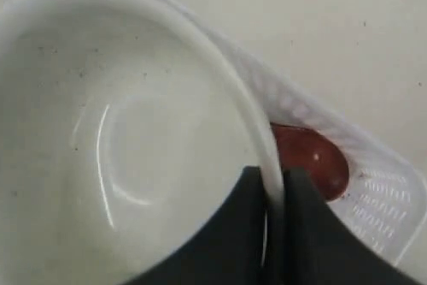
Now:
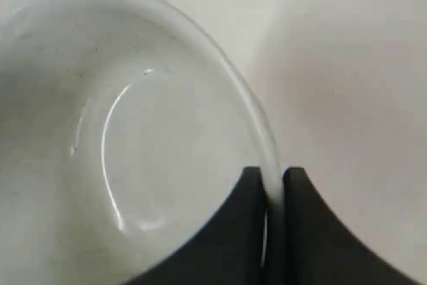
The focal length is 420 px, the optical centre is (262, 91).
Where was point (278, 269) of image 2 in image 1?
on the gripper
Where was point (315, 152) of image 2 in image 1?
out of view
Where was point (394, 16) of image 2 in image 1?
out of view
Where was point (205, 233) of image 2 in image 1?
on the gripper
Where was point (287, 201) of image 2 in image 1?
on the gripper
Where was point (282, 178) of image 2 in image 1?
on the gripper
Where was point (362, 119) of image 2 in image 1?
out of view
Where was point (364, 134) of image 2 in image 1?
out of view
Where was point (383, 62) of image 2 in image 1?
out of view
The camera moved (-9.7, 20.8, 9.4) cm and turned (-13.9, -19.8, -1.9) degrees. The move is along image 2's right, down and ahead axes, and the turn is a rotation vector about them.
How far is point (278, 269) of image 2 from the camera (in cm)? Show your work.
In image 1: it moves with the camera, so can't triangulate
Estimated depth ≈ 10.3 cm
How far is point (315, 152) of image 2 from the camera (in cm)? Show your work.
In image 1: out of view, so can't triangulate
Estimated depth ≈ 27.2 cm
